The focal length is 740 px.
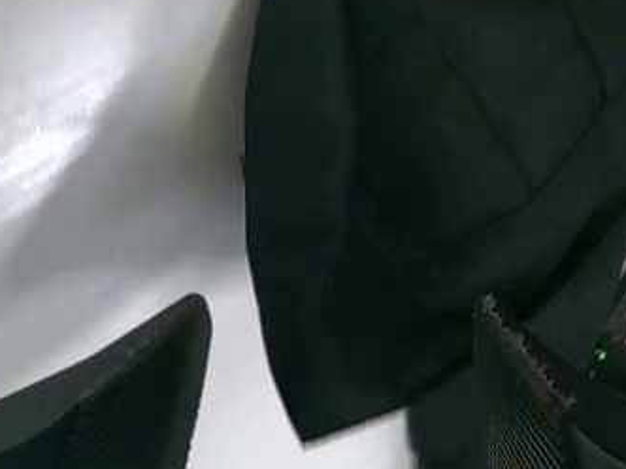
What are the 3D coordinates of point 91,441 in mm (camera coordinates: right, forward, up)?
(-26, 90, -25)

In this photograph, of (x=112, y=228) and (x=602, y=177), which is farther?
(x=602, y=177)

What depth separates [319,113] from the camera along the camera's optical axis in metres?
0.186

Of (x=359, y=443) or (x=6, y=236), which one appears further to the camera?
(x=359, y=443)

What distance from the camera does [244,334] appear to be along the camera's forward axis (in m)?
0.249

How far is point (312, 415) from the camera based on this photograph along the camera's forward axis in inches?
7.38

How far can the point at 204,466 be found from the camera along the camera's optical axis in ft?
0.836

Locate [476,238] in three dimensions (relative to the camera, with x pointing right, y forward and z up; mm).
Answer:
(49, 218, -1)

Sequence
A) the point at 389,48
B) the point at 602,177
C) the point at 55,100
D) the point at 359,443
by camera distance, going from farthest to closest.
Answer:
the point at 359,443, the point at 602,177, the point at 389,48, the point at 55,100

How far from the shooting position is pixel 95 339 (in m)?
0.203

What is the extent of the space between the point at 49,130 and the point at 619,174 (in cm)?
18.3

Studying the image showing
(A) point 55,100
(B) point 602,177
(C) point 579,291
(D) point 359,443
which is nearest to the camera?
(A) point 55,100

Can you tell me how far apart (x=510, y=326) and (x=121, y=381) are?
64 millimetres

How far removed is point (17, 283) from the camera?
18.0cm

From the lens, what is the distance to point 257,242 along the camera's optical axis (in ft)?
0.639

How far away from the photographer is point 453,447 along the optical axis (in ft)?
1.191

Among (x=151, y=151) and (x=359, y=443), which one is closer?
(x=151, y=151)

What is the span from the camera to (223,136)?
215mm

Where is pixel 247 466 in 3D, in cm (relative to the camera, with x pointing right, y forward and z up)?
(-2.3, 27.4, -8.5)

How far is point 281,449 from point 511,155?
0.486ft

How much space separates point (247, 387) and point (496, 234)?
102mm

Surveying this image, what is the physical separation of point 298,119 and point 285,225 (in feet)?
0.090

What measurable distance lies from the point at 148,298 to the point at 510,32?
0.411ft
